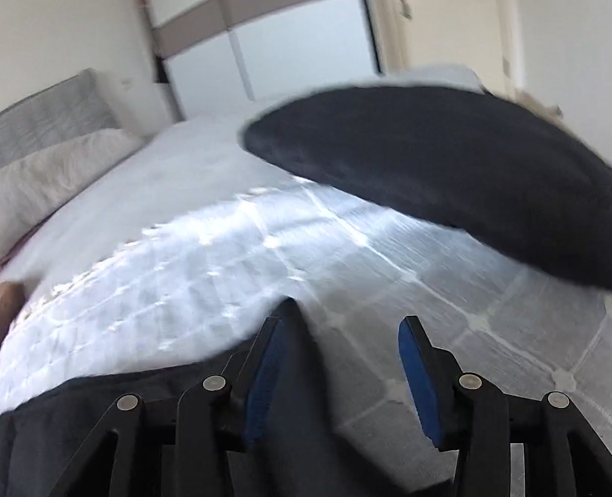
Prompt: The point at (168,303) closer than the wardrobe near (261,20)?
A: Yes
B: No
Response: A

Prompt: How far does the point at (342,56) lie from the point of view of this shot?
A: 1.587 m
B: 2.904 m
Response: A

Prompt: How much more distant than the point at (543,339) is the point at (210,140)?
A: 1.275 m
B: 0.686 m
Response: B

